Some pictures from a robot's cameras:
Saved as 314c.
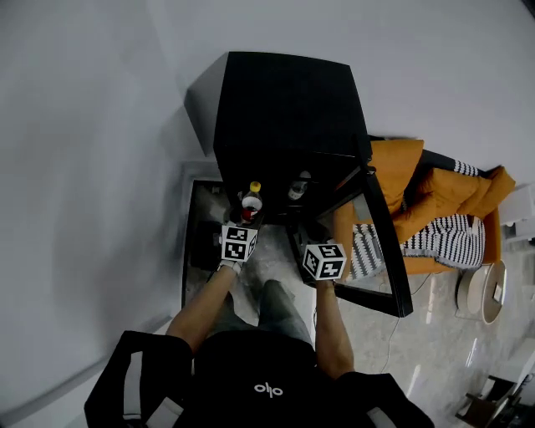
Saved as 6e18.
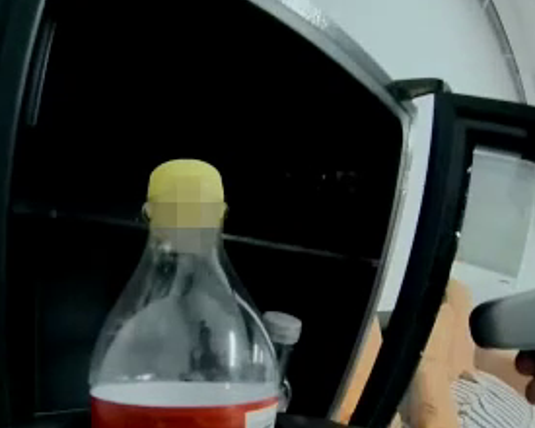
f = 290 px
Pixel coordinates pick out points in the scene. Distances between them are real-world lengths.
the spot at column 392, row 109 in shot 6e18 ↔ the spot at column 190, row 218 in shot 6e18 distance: 0.268 meters
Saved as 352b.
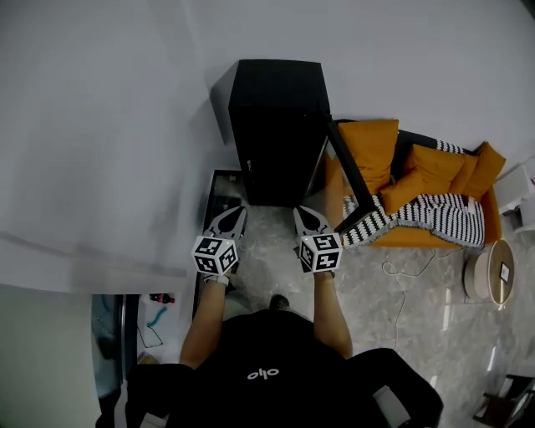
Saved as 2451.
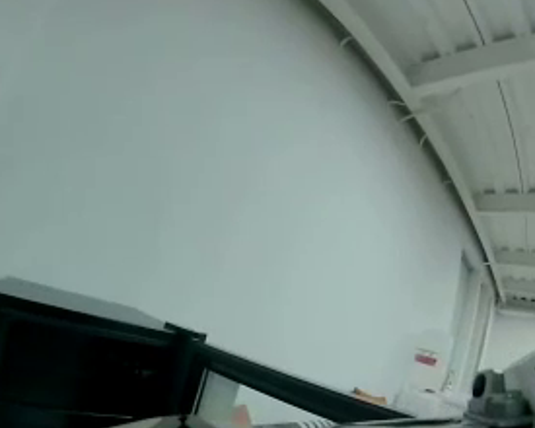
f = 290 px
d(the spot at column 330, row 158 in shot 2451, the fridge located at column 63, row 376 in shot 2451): 1.426 meters
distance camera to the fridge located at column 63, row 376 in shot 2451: 0.362 meters
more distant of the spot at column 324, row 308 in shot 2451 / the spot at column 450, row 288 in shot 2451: the spot at column 450, row 288 in shot 2451
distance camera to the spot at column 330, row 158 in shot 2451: 1.514 meters
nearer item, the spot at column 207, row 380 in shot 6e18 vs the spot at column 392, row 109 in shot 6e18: the spot at column 207, row 380 in shot 6e18
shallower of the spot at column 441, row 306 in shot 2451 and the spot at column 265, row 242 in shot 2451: the spot at column 265, row 242 in shot 2451
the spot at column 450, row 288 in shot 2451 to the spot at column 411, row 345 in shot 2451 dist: 1.114 meters
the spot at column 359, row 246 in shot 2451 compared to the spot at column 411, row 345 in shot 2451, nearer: the spot at column 359, row 246 in shot 2451
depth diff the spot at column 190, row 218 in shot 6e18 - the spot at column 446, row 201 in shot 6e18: -0.181 meters
